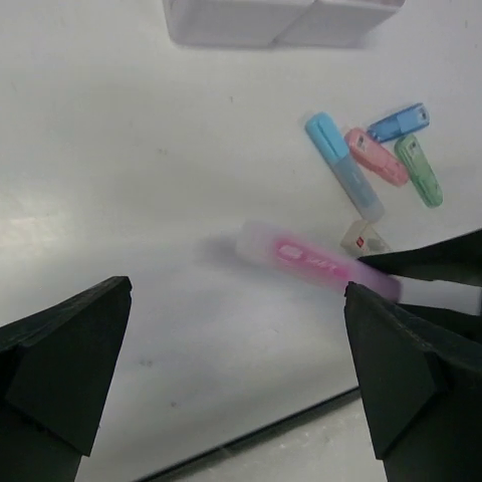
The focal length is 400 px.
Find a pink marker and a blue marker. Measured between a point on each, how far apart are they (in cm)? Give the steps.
Pink marker: at (267, 245), depth ≈ 22.9 cm
Blue marker: at (321, 128), depth ≈ 35.3 cm
Offset in the image plane ≈ 11.8 cm
Depth offset = 35.3 - 22.9 = 12.4 cm
Total distance = √(offset in the image plane² + depth offset²) = √(11.8² + 12.4²) = 17.1 cm
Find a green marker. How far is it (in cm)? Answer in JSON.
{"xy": [408, 150], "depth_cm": 40.5}
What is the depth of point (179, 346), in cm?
30.3
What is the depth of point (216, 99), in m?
0.324
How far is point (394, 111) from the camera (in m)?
0.415
